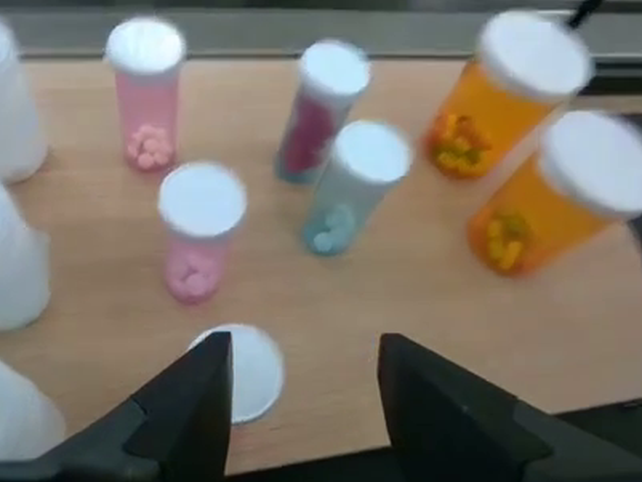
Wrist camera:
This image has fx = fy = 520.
The spot at pixel (x=188, y=402) and the spot at pixel (x=240, y=90) differ in depth, and the closer of them is the spot at pixel (x=188, y=402).
The distance from the camera to the spot at pixel (x=204, y=308) is 7.9 inches.
A string stretched from the spot at pixel (x=389, y=112) to the spot at pixel (x=623, y=55) would measure 9.1 inches.
Of the spot at pixel (x=549, y=189) and the spot at pixel (x=69, y=410), the one in front from the camera's view is the spot at pixel (x=69, y=410).
Given the spot at pixel (x=389, y=112) and the spot at pixel (x=623, y=55), the farther one from the lens is the spot at pixel (x=623, y=55).
